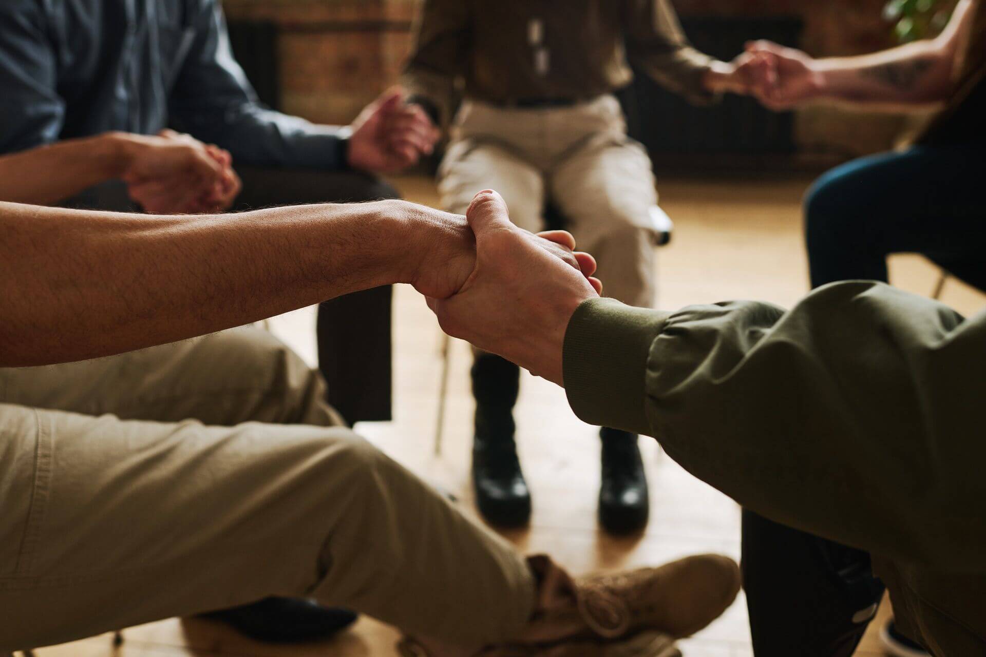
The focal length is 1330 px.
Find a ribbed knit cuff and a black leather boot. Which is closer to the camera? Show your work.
Ribbed knit cuff: at (609, 363), depth ≈ 112.6 cm
Black leather boot: at (498, 444), depth ≈ 196.7 cm
Comparison: 112.6 < 196.7
Closer to the camera: ribbed knit cuff
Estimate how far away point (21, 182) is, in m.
1.568
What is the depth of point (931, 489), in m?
0.996
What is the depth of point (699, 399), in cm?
106.0
